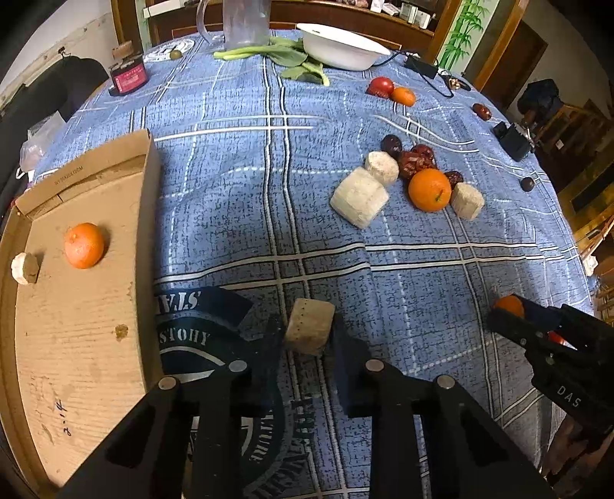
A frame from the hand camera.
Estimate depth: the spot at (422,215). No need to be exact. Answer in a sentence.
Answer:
That's 18 centimeters.
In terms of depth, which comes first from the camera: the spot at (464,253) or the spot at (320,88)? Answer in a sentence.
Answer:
The spot at (464,253) is nearer.
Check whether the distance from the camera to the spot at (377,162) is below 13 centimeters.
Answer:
No.
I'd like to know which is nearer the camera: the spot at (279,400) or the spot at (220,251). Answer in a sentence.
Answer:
The nearer one is the spot at (279,400).
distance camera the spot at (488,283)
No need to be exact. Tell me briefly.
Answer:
Estimated at 16 centimeters.
